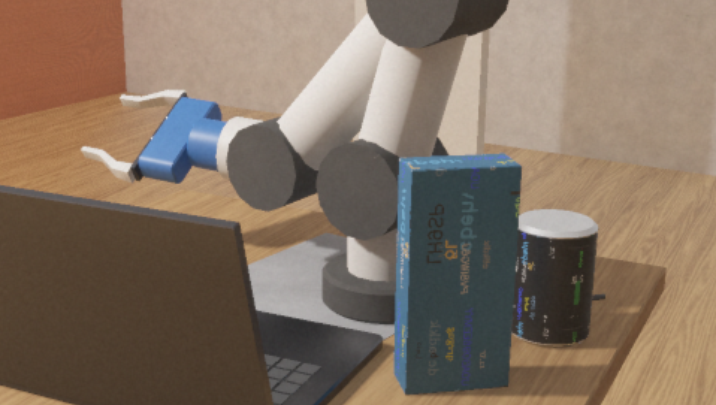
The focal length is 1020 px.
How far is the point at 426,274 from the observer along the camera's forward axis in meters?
0.808

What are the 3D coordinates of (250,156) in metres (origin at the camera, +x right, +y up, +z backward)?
(-0.112, 0.048, -1.065)

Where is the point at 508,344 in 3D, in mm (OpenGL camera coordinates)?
(123, -116, -842)

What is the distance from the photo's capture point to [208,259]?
25.96 inches

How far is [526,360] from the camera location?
35.53 inches

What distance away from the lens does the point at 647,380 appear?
241.3 cm

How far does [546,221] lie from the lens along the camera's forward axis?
92.3 cm

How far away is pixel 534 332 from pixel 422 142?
0.199 meters

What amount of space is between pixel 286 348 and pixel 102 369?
0.178 m

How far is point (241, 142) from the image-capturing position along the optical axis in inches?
42.03

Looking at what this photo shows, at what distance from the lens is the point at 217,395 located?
2.392ft

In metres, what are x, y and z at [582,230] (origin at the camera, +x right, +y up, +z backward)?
(0.195, -0.025, -0.901)

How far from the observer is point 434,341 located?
2.713ft

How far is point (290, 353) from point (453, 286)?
0.161 metres

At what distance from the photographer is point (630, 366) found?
247.9cm
